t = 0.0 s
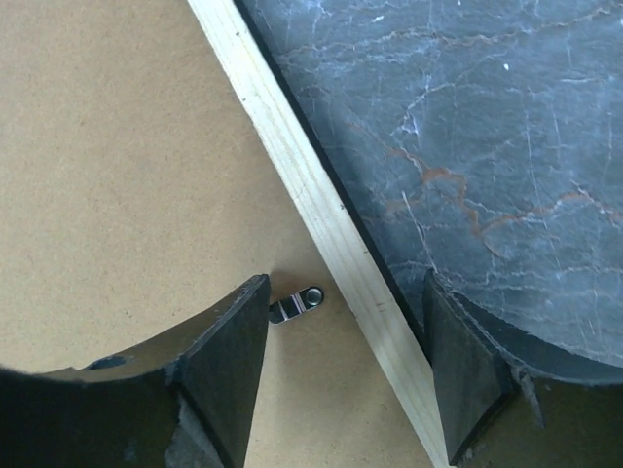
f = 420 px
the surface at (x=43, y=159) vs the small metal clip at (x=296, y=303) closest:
the small metal clip at (x=296, y=303)
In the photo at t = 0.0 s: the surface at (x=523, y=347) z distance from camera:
79 mm
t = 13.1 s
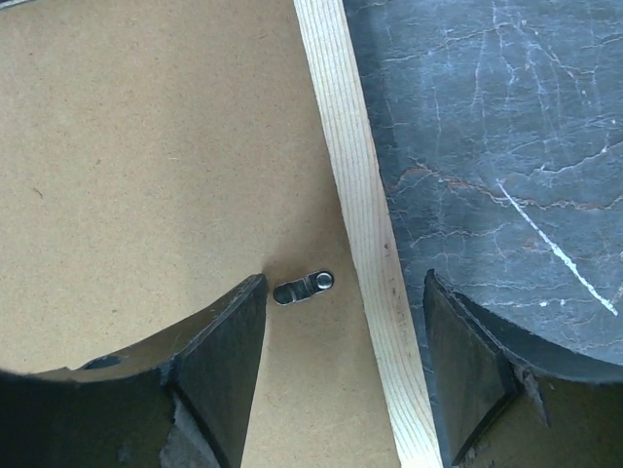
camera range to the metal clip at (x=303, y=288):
163 mm
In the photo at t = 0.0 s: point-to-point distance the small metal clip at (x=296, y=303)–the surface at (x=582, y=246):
103 mm
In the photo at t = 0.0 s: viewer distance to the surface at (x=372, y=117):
156 mm
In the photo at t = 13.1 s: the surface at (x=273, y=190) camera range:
161 mm
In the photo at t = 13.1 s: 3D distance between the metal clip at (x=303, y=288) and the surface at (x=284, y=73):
80 mm
